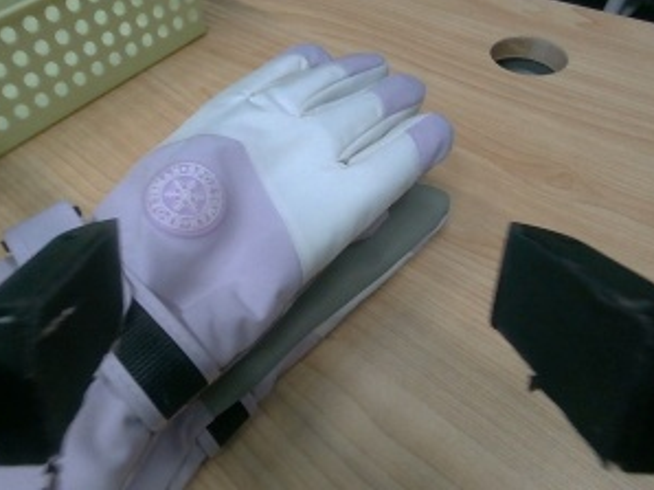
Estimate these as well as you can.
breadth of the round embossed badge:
2.8 cm
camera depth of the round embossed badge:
17.0 cm
